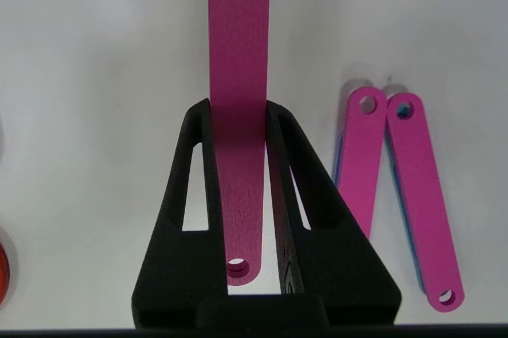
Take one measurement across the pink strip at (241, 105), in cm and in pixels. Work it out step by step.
Real size ≈ 1.8 cm
Endpoints: (210, 105), (265, 105)
Size in the image = 265 - 210 = 55 px
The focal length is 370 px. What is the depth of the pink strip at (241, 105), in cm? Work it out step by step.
Depth = focal length * real size / size in the image = 370 * 1.8 / 55 = 12.1 cm
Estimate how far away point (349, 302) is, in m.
0.07
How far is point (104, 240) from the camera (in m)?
0.20
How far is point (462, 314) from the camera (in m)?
0.22
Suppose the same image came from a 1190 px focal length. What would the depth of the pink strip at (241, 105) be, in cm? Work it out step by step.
Depth = focal length * real size / size in the image = 1190 * 1.8 / 55 = 38.9 cm
